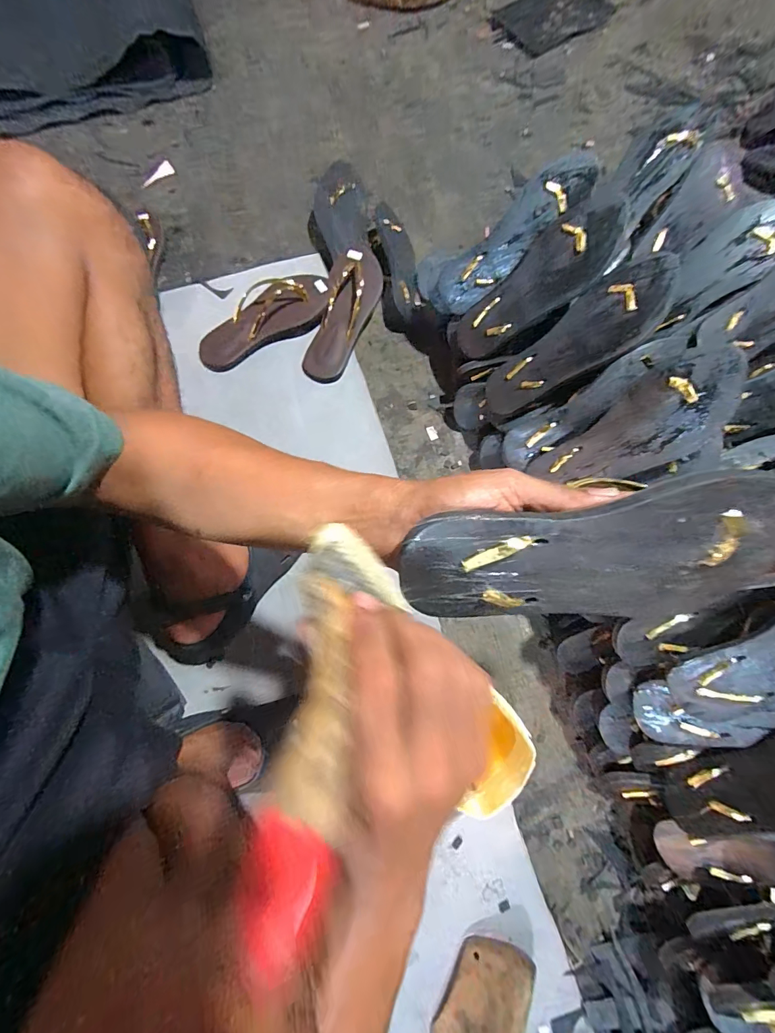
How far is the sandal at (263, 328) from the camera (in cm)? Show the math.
Endpoints: (199, 348), (327, 286)
Actual span ≈ 23.9 cm
Span in pixels = √((327 - 199)² + (348 - 286)²) = 142 px
Focal length ≈ 410 px
Distance from the camera = focal length × actual span / span in pixels = 410 × 23.9 / 142 = 69.0 cm
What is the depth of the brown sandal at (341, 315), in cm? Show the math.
Endpoints: (367, 244), (326, 383)
Actual span ≈ 24.8 cm
Span in pixels = √((367 - 326)² + (383 - 244)²) = 145 px
Distance from the camera = focal length × actual span / span in pixels = 410 × 24.8 / 145 = 70.1 cm
